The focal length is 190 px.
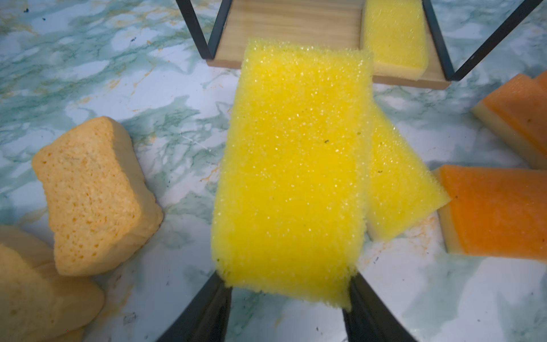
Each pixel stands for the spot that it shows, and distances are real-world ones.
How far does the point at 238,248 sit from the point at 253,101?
63mm

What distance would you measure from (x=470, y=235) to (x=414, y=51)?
0.580 ft

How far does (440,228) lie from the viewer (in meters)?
0.171

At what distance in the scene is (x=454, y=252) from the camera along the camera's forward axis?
0.157m

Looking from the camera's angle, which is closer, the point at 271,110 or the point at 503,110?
the point at 271,110

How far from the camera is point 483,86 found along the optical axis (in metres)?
0.236

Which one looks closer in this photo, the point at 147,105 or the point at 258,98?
the point at 258,98

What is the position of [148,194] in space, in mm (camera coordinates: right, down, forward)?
(-118, 28, 165)

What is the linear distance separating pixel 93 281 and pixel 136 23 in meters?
0.295

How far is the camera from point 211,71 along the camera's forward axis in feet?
0.775

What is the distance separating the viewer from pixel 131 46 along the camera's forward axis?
0.249m

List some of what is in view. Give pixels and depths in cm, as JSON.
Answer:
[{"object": "held yellow sponge", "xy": [291, 177], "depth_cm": 8.6}, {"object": "loose yellow sponge", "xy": [402, 195], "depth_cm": 15.9}]

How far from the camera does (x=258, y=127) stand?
3.60 inches

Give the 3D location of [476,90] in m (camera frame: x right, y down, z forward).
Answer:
(0.231, -0.077, 0.233)

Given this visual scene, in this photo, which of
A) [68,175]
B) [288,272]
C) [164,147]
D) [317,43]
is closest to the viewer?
[288,272]

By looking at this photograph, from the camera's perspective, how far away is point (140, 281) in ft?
0.495

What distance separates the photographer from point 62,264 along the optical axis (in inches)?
4.98

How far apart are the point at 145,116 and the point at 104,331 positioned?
0.176 meters
